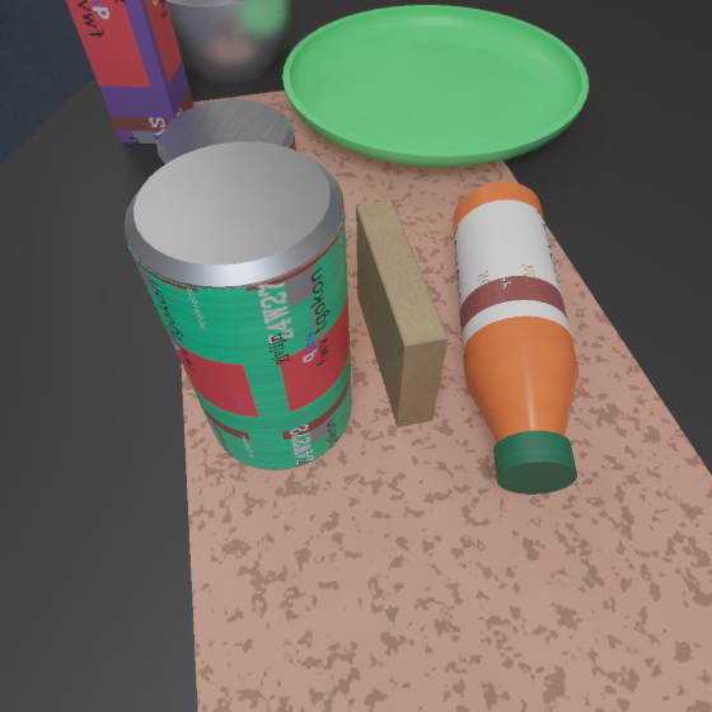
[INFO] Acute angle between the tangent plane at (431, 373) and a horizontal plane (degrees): 90
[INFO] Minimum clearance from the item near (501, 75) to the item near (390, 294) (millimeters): 95
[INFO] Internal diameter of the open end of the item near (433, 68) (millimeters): 211
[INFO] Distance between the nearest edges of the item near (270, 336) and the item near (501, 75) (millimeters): 147
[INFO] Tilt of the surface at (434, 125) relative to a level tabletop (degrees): 0
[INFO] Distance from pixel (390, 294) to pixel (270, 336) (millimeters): 69
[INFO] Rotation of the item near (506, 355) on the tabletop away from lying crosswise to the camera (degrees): 87
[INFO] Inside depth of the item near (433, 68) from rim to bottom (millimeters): 19
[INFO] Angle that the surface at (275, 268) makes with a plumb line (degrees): 44
